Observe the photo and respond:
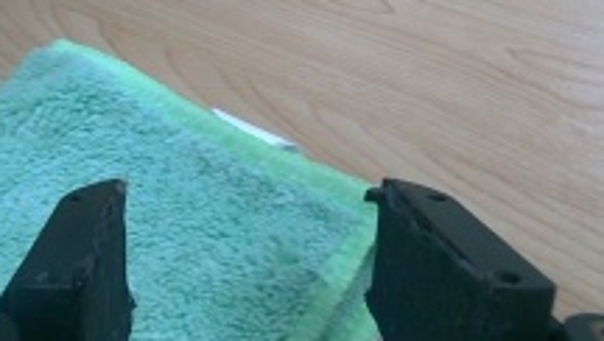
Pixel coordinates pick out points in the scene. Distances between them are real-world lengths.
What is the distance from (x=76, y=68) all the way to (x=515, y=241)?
125mm

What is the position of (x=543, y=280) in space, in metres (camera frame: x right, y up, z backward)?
(0.027, -0.013, -0.074)

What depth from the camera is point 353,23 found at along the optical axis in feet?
0.671

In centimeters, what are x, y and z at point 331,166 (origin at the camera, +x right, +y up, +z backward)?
(0.7, 0.1, -16.9)

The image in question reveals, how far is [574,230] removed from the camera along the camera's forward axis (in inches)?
6.20

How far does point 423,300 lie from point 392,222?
14 millimetres

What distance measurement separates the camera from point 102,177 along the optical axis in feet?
0.495

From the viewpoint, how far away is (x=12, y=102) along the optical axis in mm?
163

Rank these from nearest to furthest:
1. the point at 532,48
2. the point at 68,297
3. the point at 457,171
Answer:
the point at 68,297 < the point at 457,171 < the point at 532,48

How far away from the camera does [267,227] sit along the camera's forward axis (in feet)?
0.446

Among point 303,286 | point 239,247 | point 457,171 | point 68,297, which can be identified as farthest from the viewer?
point 457,171

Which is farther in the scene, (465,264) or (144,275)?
(144,275)

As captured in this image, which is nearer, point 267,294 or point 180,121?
point 267,294

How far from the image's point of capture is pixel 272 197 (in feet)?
0.459

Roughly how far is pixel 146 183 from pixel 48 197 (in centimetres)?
2.6

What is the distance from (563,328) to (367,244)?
5.1 centimetres

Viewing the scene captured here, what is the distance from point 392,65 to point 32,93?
4.23 inches

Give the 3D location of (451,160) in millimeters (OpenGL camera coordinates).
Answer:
(39, 2, -170)

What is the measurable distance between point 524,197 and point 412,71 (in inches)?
2.01

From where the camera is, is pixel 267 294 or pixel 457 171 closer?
pixel 267 294

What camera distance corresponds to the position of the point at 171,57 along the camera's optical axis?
0.195m

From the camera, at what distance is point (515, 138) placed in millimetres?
175

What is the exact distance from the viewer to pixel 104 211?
0.281 ft
